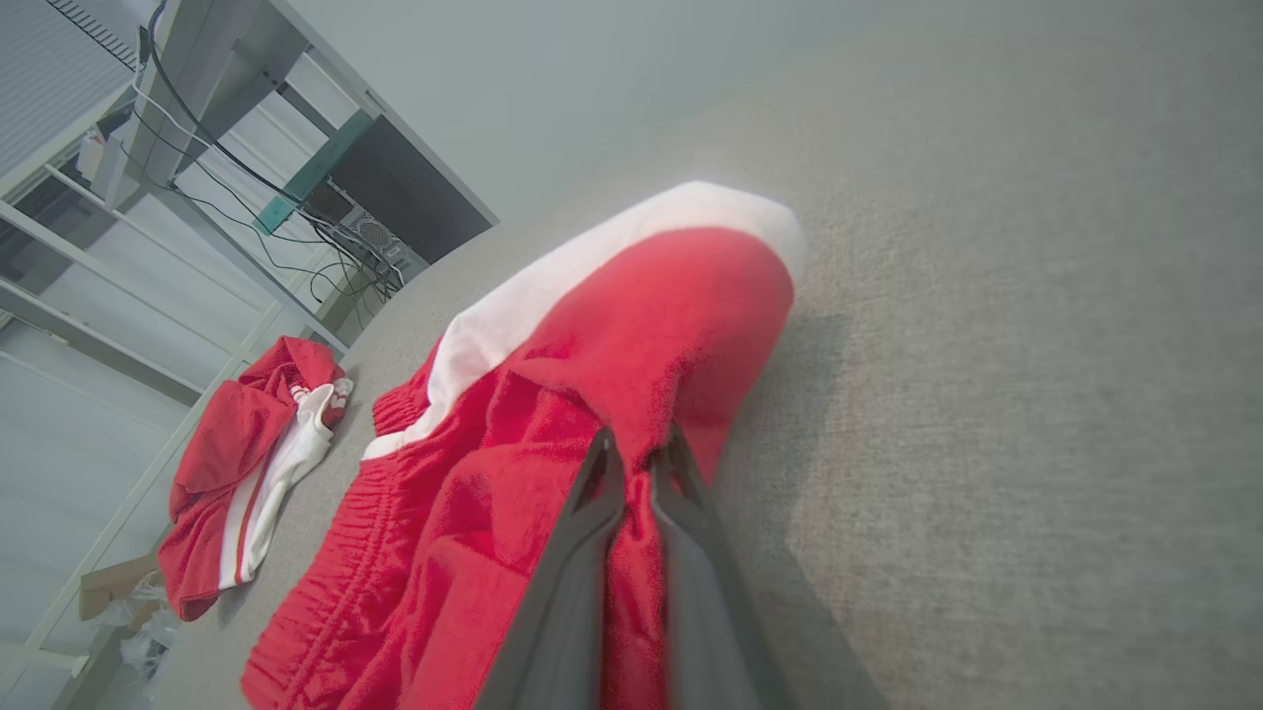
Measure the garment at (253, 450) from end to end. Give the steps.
Actual size ~ 19.4 cm
Endpoints: (169, 596), (315, 343)
Size in pixels = sqrt((315 - 169)**2 + (596 - 343)**2) = 292 px
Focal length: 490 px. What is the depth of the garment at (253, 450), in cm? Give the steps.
Distance from the camera = focal length * actual size / size in pixels = 490 * 19.4 / 292 = 32.6 cm
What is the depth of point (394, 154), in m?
1.414
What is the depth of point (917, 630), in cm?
8.6
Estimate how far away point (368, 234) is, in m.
1.274
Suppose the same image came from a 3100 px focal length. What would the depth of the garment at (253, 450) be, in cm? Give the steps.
Distance from the camera = focal length * actual size / size in pixels = 3100 * 19.4 / 292 = 206.0 cm
